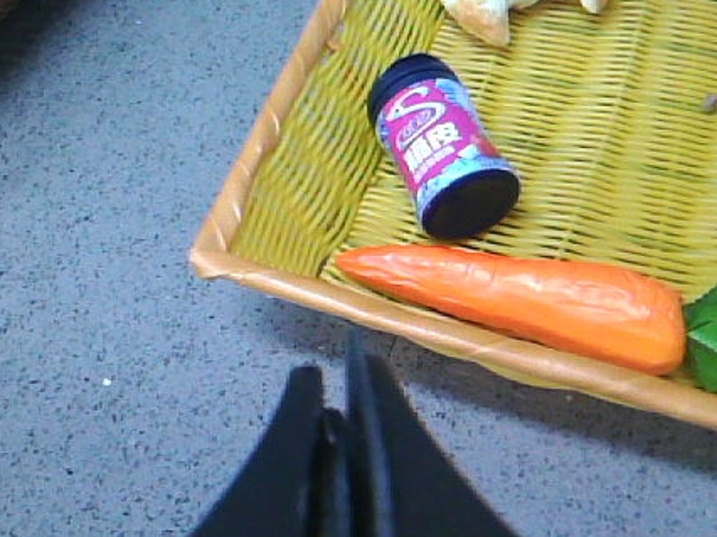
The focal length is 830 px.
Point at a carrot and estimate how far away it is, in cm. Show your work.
Pixel: (610, 312)
Edge pixels: (360, 247), (684, 333)
Apparent size = sqrt((684 - 360)^2 + (333 - 247)^2) = 335 px
Real size ≈ 13.0 cm
Depth = focal length * real size / apparent size = 830 * 13.0 / 335 = 32.2 cm
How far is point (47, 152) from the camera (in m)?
0.44
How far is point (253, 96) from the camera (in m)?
0.46
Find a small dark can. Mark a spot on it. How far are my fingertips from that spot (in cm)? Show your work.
Where the fingertips would meet: pixel (347, 426), depth ≈ 11.7 cm
Small dark can: pixel (463, 186), depth ≈ 34.9 cm
Forward = object depth - fingertip depth = 34.9 - 11.7 = 23.2 cm
Right of the fingertips ≈ 5.5 cm
Down from the fingertips ≈ -3.8 cm
Straight-line distance = sqrt(forward^2 + right^2 + down^2) = sqrt(23.2^2 + 5.5^2 + (-3.8)^2) = 24.1 cm
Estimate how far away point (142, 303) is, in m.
0.38
